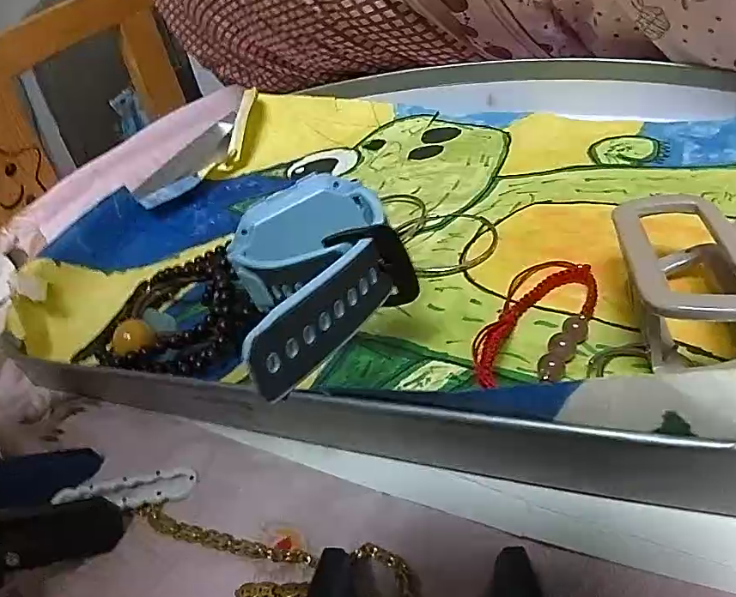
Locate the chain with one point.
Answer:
(295, 563)

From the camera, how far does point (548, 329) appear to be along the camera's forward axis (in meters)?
0.154

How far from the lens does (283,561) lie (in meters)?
0.121

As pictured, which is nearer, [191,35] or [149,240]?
[149,240]

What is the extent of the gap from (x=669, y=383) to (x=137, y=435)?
0.171 metres

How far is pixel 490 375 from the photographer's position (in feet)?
0.474

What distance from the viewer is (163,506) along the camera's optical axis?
14.7 cm

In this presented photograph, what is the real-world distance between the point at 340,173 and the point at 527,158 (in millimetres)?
106

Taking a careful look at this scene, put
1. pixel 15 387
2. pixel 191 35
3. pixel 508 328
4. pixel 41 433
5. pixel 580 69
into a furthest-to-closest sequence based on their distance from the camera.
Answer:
pixel 191 35 > pixel 580 69 > pixel 15 387 > pixel 41 433 > pixel 508 328

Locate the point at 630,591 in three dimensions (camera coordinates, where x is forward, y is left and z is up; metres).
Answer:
(0.089, -0.056, -0.060)

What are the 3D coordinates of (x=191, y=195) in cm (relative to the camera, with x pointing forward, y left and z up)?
(33.9, 11.8, 7.3)

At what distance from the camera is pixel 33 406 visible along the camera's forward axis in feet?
0.666

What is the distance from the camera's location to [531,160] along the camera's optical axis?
0.246 metres

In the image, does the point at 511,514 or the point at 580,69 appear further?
the point at 580,69

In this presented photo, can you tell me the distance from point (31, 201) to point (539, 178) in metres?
0.470

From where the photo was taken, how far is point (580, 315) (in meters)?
0.155

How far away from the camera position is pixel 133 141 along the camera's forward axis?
475 mm

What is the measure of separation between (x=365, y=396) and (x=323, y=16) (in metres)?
0.335
